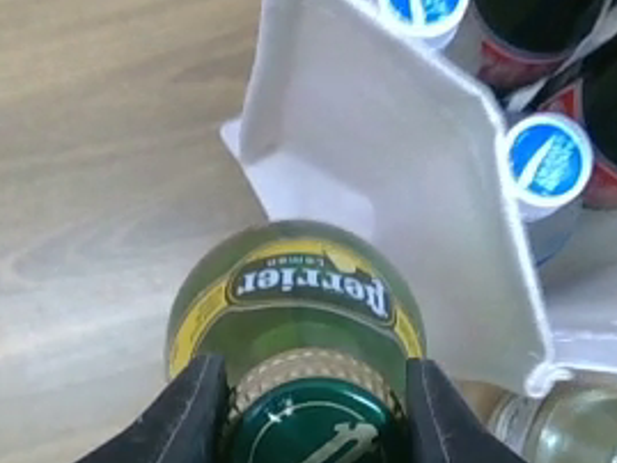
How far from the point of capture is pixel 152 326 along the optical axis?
0.473 metres

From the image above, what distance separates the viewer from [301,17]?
0.264m

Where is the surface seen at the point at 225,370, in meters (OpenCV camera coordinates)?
(-0.013, 0.023, 0.146)

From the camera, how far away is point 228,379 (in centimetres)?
14.2

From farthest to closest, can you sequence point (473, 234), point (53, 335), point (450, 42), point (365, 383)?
point (53, 335)
point (450, 42)
point (473, 234)
point (365, 383)

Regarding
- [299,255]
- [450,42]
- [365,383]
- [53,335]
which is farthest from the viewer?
[53,335]

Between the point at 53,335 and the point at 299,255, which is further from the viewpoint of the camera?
the point at 53,335

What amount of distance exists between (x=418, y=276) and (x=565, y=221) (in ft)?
0.210

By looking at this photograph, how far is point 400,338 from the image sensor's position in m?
0.163

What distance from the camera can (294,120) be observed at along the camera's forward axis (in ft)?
1.280

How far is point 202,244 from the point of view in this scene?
1.574ft

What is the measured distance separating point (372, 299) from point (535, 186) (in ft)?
0.441

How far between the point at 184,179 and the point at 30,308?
0.338 ft

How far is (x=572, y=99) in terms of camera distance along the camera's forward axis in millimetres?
333

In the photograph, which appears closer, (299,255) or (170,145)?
(299,255)

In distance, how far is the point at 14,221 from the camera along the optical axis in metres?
0.473

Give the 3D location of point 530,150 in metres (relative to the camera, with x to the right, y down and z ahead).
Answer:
(0.071, -0.026, 0.283)

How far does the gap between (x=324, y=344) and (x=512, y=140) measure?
15.6 centimetres

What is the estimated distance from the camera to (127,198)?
1.571 feet

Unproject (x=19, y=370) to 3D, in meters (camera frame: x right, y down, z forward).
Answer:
(-0.148, 0.071, 0.466)

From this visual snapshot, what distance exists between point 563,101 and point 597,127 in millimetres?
22

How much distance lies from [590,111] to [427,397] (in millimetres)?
224
